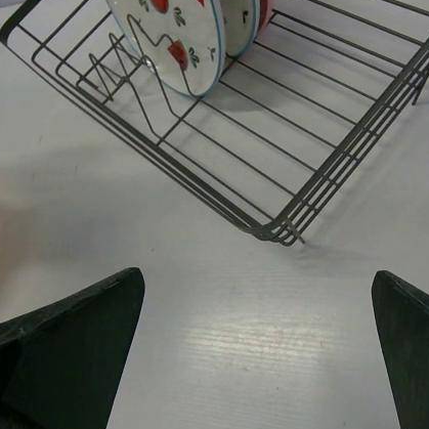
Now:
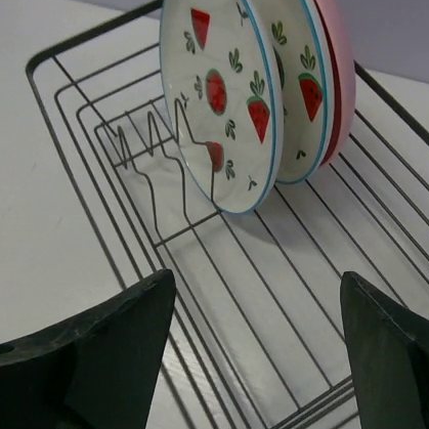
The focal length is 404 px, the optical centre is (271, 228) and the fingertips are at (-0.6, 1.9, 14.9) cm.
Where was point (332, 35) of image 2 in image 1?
out of view
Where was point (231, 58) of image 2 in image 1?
out of view
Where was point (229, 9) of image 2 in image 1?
out of view
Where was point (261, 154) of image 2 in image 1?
[207, 16]
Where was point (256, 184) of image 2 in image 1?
[214, 50]
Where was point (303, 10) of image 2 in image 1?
out of view
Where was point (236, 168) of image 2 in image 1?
[196, 51]
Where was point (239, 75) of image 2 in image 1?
out of view
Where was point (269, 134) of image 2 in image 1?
out of view
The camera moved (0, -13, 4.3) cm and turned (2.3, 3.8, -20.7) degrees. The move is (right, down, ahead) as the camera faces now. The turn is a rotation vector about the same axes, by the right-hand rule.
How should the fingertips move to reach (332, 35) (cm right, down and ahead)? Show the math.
In image 1: out of view, so can't triangulate
Depth ≈ 26.5 cm
Right of the camera = (x − centre x) × depth ÷ focal length = (332 − 271) × 26.5 ÷ 404 = 4.0 cm
Down from the camera = (y − centre y) × depth ÷ focal length = (35 − 228) × 26.5 ÷ 404 = -12.7 cm
From the fingertips = (right, down, depth) − fingertips = (4.0, -12.7, 26.5) − (-0.6, 1.9, 14.9) = (4.6, -14.6, 11.6) cm
Would closing now pinch that exact spot? no
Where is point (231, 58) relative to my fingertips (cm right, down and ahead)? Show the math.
In image 1: out of view, so can't triangulate
Depth ≈ 31.0 cm
Right of the camera = (x − centre x) × depth ÷ focal length = (231 − 271) × 31.0 ÷ 404 = -3.1 cm
Down from the camera = (y − centre y) × depth ÷ focal length = (58 − 228) × 31.0 ÷ 404 = -13.0 cm
From the fingertips = (right, down, depth) − fingertips = (-3.1, -13.0, 31.0) − (-0.6, 1.9, 14.9) = (-2.5, -14.9, 16.1) cm
Would closing now pinch that exact spot? no
